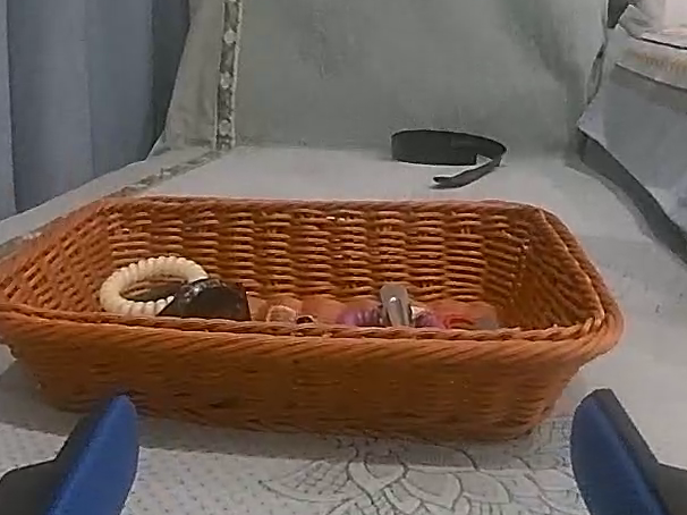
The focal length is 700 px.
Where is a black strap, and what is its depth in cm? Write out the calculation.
Pixel: (434, 149)
Endpoints: (393, 159), (502, 159)
Apparent size = 502 - 393 = 109 px
True size ~ 17.4 cm
Depth = focal length * true size / apparent size = 700 * 17.4 / 109 = 111.7 cm
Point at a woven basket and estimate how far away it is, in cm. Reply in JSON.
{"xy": [315, 379], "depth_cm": 27.4}
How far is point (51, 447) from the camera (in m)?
0.279
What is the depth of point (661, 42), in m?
0.951
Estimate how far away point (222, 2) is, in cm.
124.5
